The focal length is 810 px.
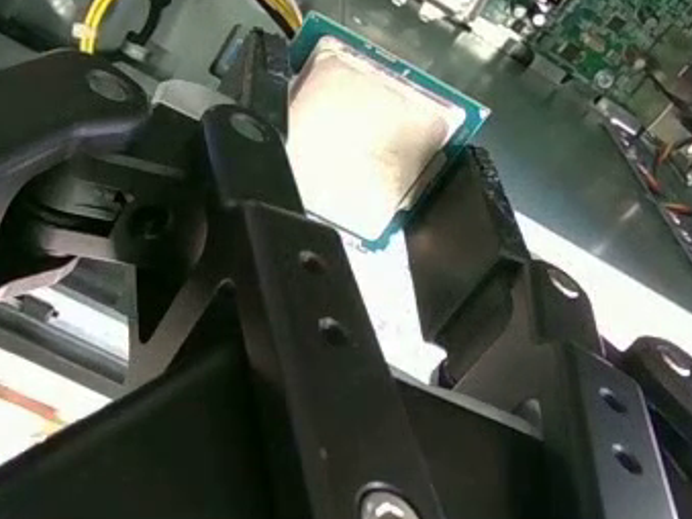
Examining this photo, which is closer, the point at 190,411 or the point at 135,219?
the point at 190,411

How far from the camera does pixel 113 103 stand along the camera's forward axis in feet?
0.332

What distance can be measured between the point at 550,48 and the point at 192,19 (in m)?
0.148

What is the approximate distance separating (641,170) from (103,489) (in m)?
0.288

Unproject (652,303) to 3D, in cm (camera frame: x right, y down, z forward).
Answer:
(8.2, 1.1, 22.2)

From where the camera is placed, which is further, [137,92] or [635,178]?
[635,178]

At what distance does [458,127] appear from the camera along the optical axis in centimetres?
14.8

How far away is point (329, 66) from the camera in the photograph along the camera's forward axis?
139 mm

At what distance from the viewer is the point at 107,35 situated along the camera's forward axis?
332mm

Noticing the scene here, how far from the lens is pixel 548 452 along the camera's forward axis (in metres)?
0.091

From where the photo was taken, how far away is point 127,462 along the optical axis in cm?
6.6

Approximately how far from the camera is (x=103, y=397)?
0.720 ft

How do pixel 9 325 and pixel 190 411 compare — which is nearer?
pixel 190 411

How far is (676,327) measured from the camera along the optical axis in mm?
226

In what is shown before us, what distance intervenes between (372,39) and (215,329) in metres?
0.174

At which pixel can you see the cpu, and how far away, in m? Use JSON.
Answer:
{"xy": [368, 139], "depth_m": 0.148}

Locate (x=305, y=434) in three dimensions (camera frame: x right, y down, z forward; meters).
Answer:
(-0.003, 0.014, 0.069)

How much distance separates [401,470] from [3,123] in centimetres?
5.7
